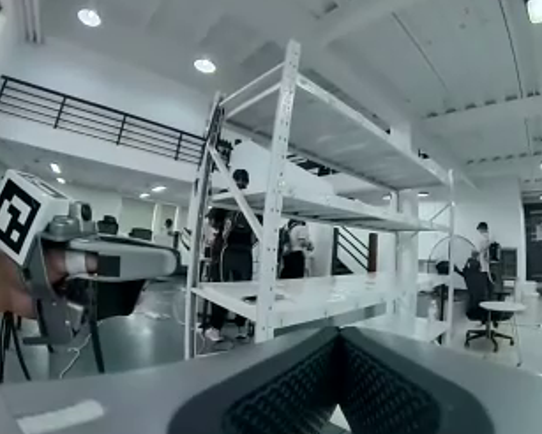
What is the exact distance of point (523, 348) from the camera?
209.2 centimetres

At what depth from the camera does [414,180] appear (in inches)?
78.65

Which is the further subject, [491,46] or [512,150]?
[512,150]

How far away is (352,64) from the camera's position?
197.3 cm

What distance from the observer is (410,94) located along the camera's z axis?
2.428m

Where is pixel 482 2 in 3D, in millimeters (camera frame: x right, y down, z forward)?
(1331, -1486, 1090)

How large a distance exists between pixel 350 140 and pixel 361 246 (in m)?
4.685

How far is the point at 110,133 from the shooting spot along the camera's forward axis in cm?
600.8

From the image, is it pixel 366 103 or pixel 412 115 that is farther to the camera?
pixel 412 115

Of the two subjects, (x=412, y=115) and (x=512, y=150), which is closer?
(x=412, y=115)

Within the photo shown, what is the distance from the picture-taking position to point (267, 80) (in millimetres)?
1049

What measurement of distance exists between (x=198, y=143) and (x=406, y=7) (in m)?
6.691

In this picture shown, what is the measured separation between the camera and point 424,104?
256.1 cm

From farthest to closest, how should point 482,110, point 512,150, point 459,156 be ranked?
point 459,156 > point 512,150 > point 482,110

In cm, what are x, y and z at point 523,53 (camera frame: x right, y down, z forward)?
(202.7, -140.5, 133.2)

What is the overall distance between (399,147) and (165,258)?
146.4 cm

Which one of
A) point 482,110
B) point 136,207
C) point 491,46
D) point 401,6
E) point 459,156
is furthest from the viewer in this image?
point 136,207

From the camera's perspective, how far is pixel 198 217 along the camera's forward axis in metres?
1.303

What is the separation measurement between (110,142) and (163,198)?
2163 millimetres

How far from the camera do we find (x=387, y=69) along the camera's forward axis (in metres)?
2.132

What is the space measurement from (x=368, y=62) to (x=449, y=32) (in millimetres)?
787

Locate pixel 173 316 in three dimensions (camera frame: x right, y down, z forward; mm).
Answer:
(-1231, 1218, 3294)

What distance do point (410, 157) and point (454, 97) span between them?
1.631 metres
